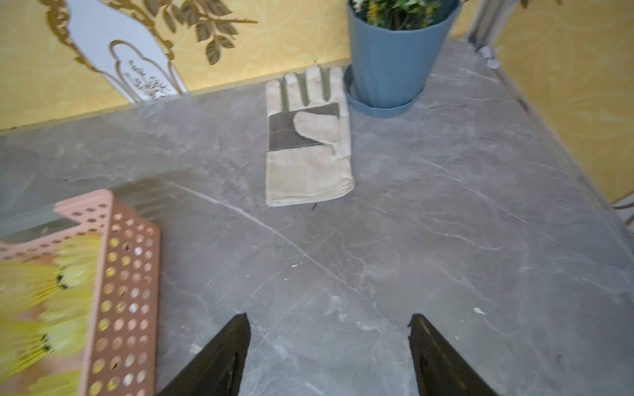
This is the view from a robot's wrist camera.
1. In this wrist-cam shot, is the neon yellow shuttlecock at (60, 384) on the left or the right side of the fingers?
left
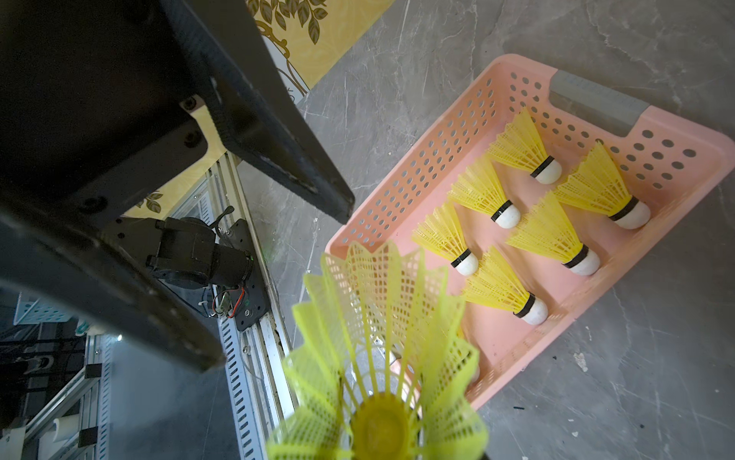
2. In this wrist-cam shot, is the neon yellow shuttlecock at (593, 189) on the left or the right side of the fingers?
right
